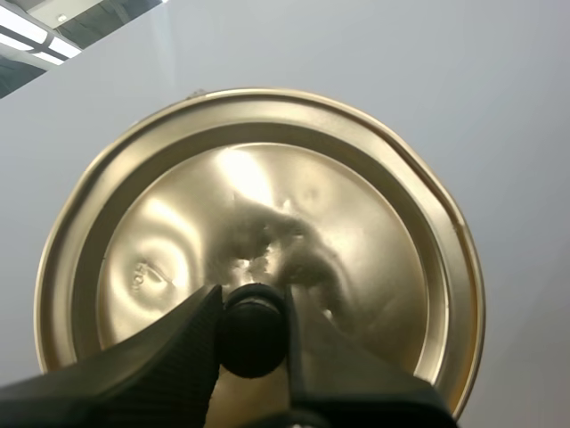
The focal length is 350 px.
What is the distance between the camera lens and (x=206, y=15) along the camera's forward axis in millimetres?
431

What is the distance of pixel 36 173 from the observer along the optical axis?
42.5 cm

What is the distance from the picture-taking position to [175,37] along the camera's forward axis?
431 millimetres

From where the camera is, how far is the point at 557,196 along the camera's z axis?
16.57 inches

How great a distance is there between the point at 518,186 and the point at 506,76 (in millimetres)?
137

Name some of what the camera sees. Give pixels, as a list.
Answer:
- lid (266, 205)

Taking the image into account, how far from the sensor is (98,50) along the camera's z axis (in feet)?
1.41

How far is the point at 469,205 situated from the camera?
0.42 metres

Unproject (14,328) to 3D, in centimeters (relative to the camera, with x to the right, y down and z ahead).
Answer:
(-34.4, 14.4, 42.7)

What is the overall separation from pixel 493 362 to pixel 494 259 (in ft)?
0.47

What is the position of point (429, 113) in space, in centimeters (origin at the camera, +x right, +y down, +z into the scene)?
(17.0, -12.2, 42.3)

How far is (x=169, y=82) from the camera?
43.0 centimetres

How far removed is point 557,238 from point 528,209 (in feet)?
0.17

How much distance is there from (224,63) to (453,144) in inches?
11.82

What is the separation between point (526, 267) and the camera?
16.67 inches
